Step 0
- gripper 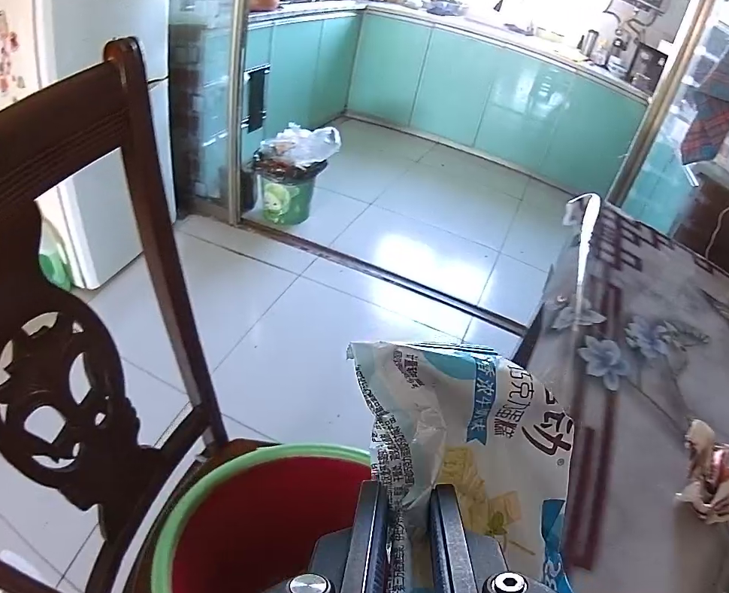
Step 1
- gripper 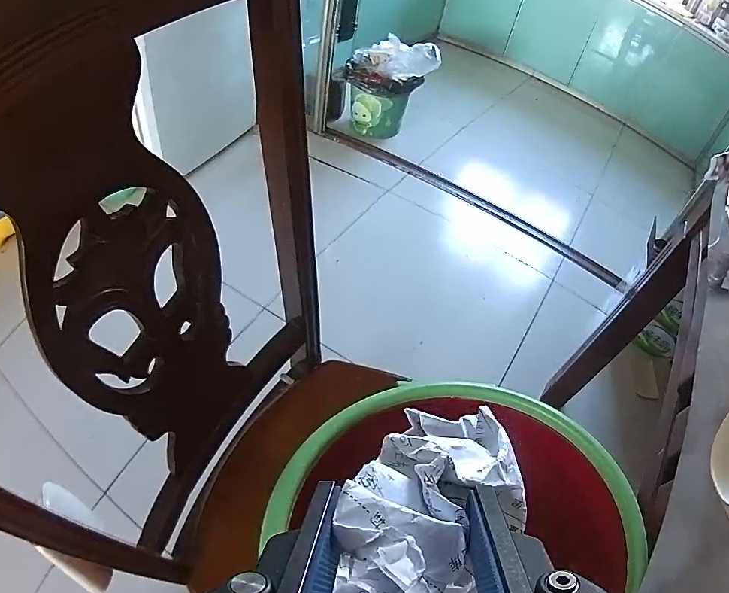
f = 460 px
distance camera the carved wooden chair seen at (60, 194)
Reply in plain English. The distance from the camera to the carved wooden chair seen at (60, 194) is 22 centimetres.
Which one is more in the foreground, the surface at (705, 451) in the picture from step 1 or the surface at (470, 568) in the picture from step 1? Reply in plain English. Of the surface at (705, 451) in the picture from step 1 and the surface at (470, 568) in the picture from step 1, the camera is closer to the surface at (470, 568) in the picture from step 1.
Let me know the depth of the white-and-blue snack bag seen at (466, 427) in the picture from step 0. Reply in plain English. The z-distance from the camera to the white-and-blue snack bag seen at (466, 427) in the picture from step 0 is 12 centimetres.
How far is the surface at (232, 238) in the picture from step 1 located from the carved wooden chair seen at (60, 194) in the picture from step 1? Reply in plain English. A string stretched from the surface at (232, 238) in the picture from step 1 to the carved wooden chair seen at (60, 194) in the picture from step 1 would measure 108 centimetres.
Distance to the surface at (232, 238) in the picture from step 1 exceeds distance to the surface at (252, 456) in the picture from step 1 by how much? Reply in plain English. The depth gap between the surface at (252, 456) in the picture from step 1 and the farther surface at (232, 238) in the picture from step 1 is 77 centimetres.
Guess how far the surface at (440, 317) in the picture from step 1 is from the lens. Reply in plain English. The camera's distance to the surface at (440, 317) in the picture from step 1 comes out to 118 centimetres.
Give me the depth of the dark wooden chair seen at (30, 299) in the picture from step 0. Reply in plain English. The picture puts the dark wooden chair seen at (30, 299) in the picture from step 0 at a depth of 31 centimetres.
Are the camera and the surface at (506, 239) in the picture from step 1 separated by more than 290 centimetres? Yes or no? No.
